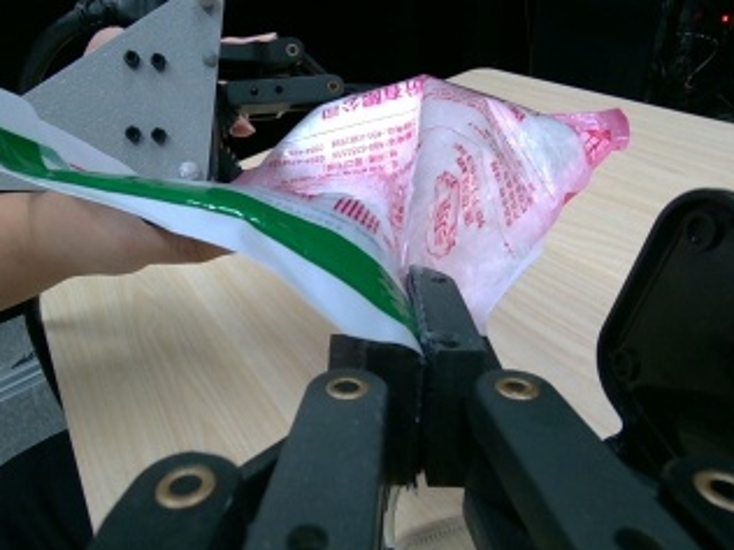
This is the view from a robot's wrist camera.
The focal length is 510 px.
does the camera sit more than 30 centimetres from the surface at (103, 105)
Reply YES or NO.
NO

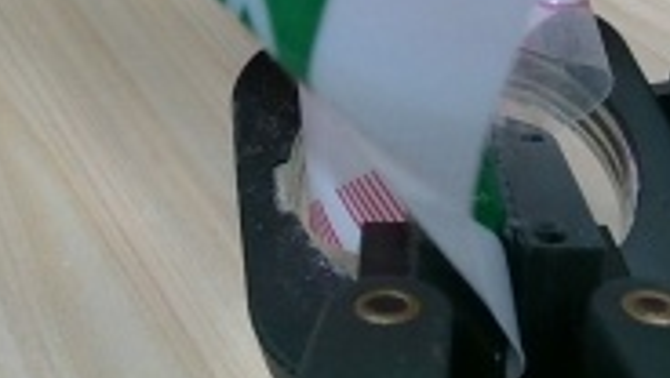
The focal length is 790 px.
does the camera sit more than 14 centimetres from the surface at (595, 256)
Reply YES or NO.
NO

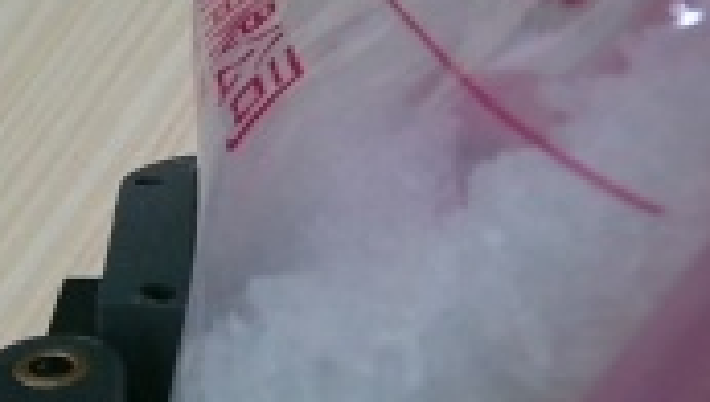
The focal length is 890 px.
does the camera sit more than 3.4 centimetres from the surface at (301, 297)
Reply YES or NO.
YES

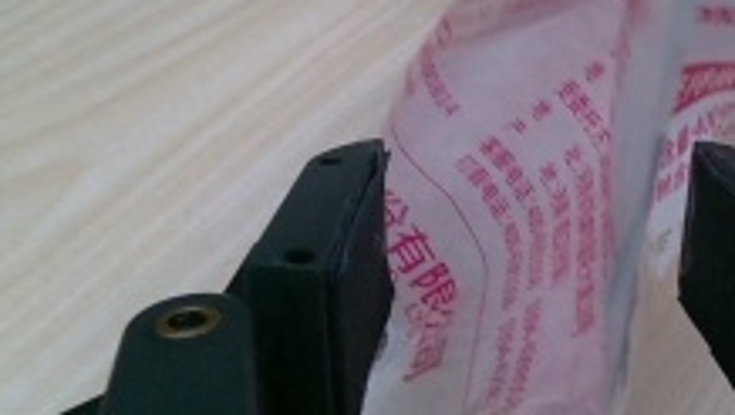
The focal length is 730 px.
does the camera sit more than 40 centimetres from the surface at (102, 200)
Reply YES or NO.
NO

